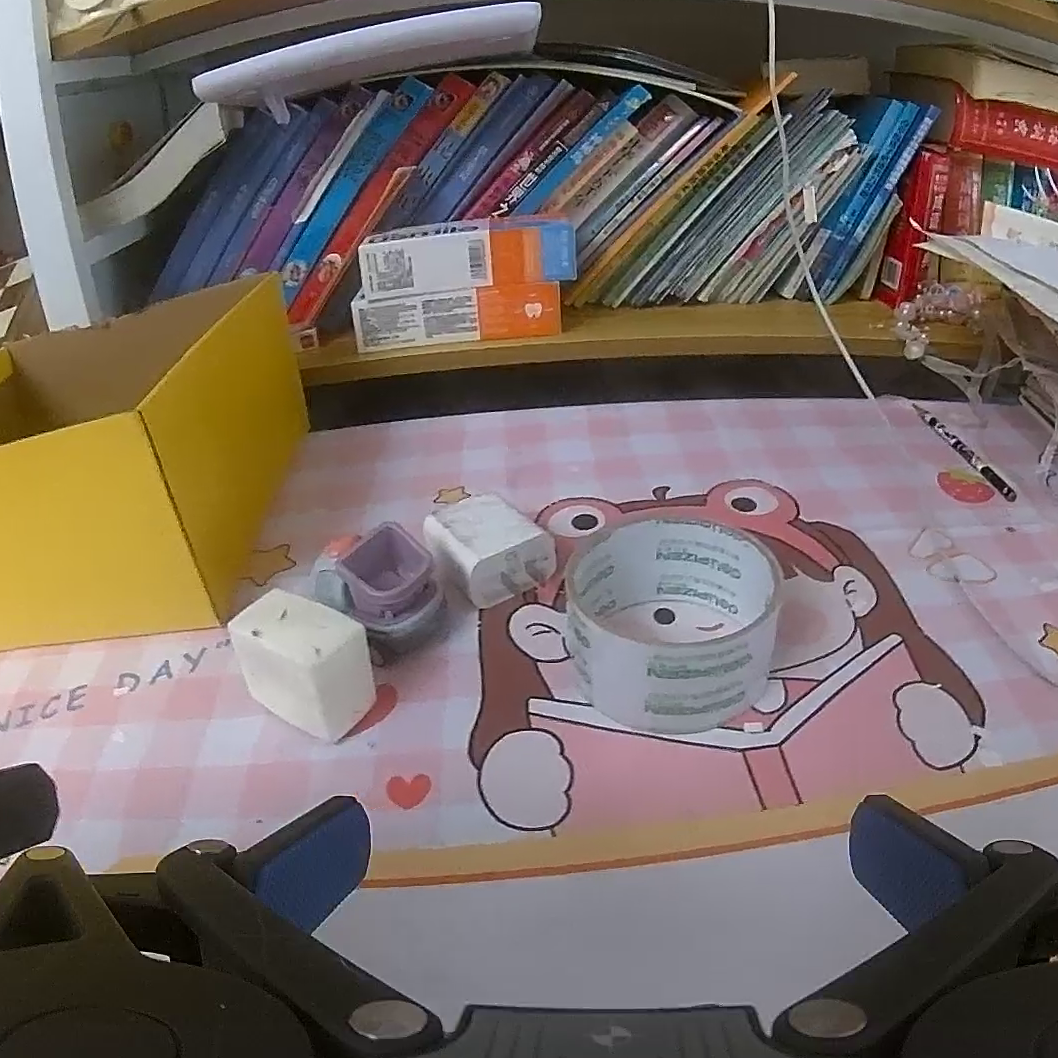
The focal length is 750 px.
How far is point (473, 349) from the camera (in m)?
0.484
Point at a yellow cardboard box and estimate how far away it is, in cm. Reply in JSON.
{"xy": [89, 489], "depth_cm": 26.7}
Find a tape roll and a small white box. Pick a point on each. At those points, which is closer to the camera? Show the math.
Tape roll: pixel (672, 611), depth ≈ 33.3 cm
Small white box: pixel (300, 651), depth ≈ 25.5 cm
Compare the depths: 25.5 < 33.3
Answer: small white box
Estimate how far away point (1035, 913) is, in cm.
7.1
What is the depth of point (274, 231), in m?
0.465
